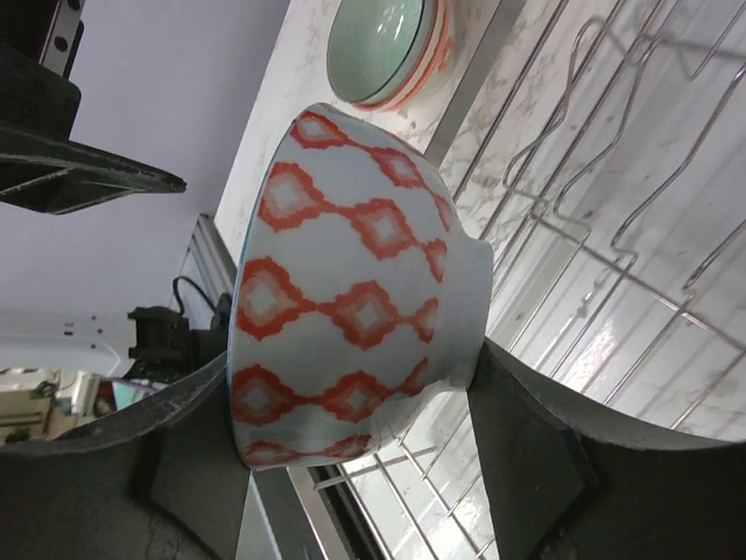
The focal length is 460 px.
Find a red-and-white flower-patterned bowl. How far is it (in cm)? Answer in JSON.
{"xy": [361, 300], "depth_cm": 10.2}
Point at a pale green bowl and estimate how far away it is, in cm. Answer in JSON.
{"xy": [377, 41], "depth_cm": 39.8}
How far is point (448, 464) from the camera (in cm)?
34.0
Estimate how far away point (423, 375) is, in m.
0.116
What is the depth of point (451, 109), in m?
0.226
